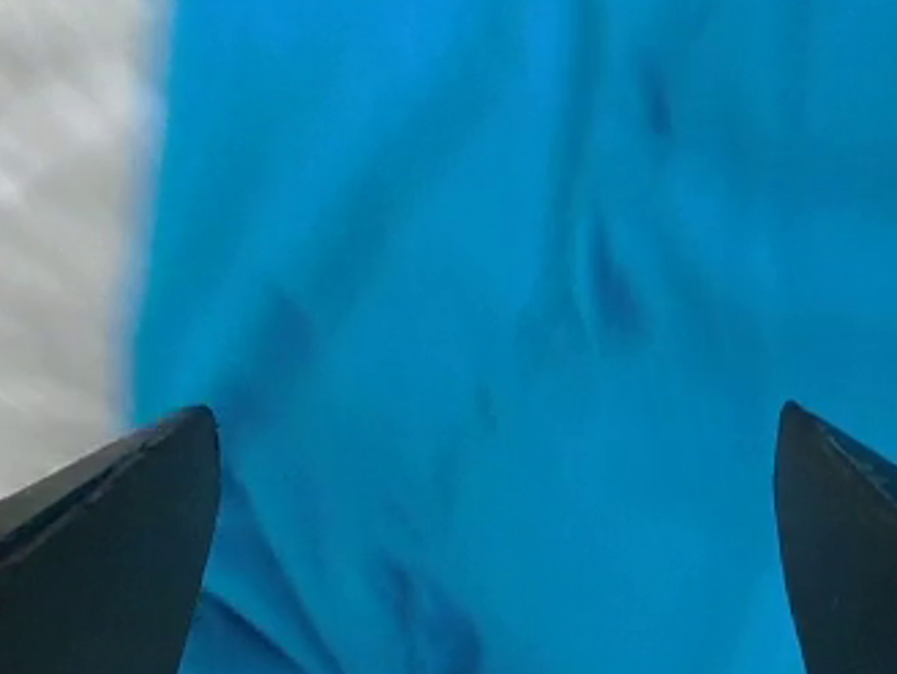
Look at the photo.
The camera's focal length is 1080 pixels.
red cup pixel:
Red cup not found.
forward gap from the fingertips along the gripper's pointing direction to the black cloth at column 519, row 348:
No black cloth in view.
